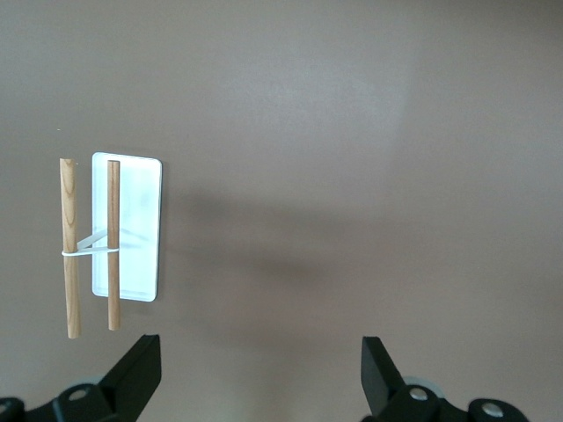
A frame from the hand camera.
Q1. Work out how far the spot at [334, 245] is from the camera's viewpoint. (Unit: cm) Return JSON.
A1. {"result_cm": 55.7}

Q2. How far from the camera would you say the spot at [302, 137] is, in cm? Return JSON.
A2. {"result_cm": 52.2}

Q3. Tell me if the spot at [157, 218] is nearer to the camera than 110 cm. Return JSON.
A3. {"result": true}

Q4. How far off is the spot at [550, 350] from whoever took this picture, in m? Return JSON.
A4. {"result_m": 0.595}

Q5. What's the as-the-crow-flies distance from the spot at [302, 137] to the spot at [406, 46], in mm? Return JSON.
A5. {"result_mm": 201}

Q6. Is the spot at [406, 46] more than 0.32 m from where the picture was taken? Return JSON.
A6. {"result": true}

